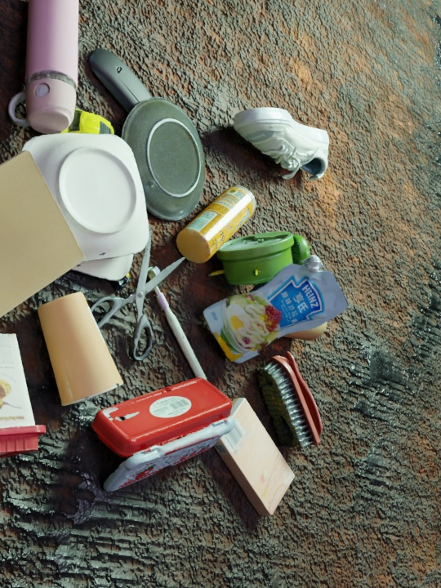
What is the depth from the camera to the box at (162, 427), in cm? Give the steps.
Edges: (105, 445), (231, 401)
True span parallel to the image plane ≈ 17.4 cm
Span in the image = √((231 - 105)² + (445 - 401)²) = 133 px
Focal length ≈ 750 px
Distance from the camera = focal length × true span / span in the image = 750 × 17.4 / 133 = 98.1 cm
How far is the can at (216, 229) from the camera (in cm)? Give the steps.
Edges: (184, 257), (251, 191)
True span parallel to the image plane ≈ 14.0 cm
Span in the image = √((251 - 184)² + (257 - 191)²) = 94 px
Distance from the camera = focal length × true span / span in the image = 750 × 14.0 / 94 = 111.7 cm
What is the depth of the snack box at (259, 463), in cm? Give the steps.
Edges: (232, 400), (288, 487)
True span parallel to the image plane ≈ 15.2 cm
Span in the image = √((288 - 232)² + (487 - 400)²) = 103 px
Distance from the camera = focal length × true span / span in the image = 750 × 15.2 / 103 = 110.7 cm
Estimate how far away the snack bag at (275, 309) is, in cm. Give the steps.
Edges: (216, 341), (335, 280)
True span parallel to the image plane ≈ 19.3 cm
Span in the image = √((335 - 216)² + (341 - 280)²) = 134 px
Distance from the camera = focal length × true span / span in the image = 750 × 19.3 / 134 = 108.0 cm
